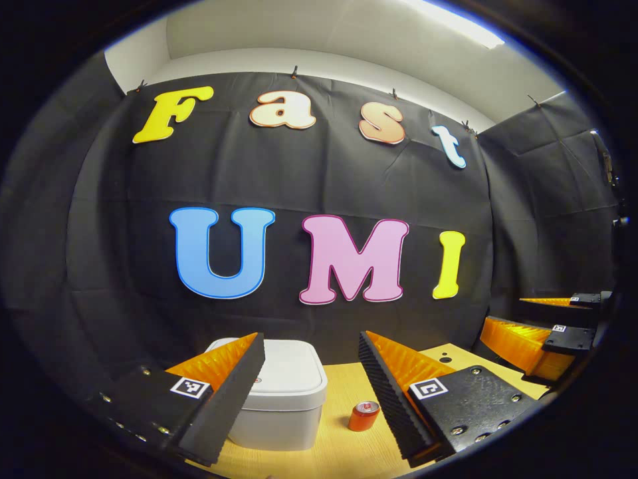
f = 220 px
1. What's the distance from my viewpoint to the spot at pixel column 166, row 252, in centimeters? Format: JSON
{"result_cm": 55.3}
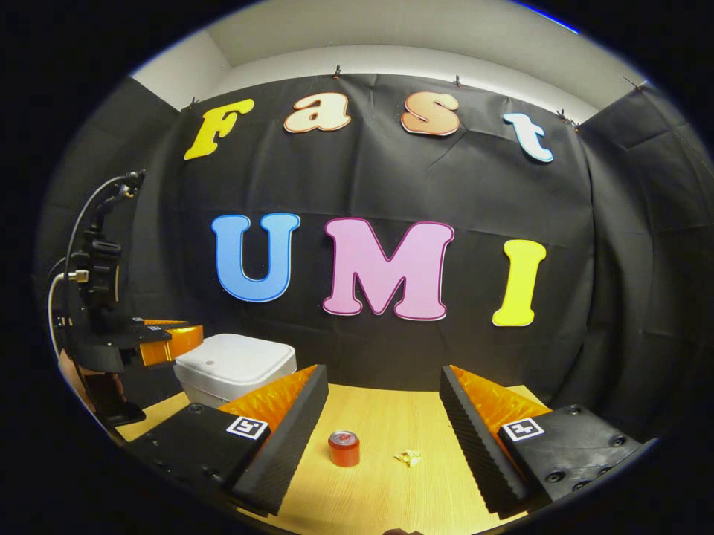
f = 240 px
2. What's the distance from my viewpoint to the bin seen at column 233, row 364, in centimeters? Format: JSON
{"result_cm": 34.1}
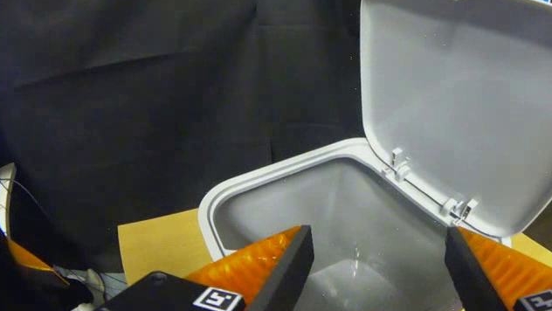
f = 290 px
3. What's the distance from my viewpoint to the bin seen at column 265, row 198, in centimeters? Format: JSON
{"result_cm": 26.2}
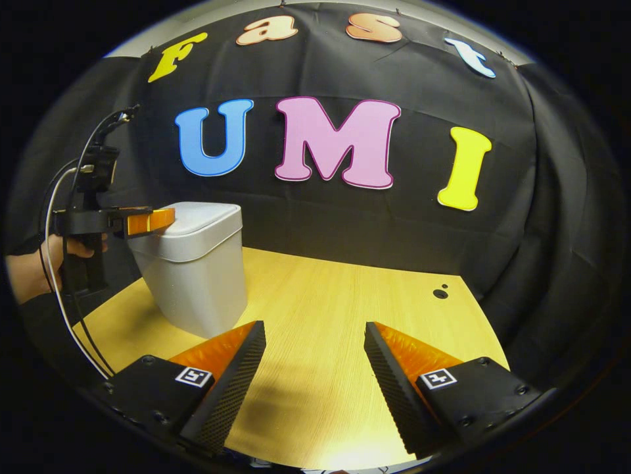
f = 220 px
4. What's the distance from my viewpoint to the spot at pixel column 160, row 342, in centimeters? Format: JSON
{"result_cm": 33.9}
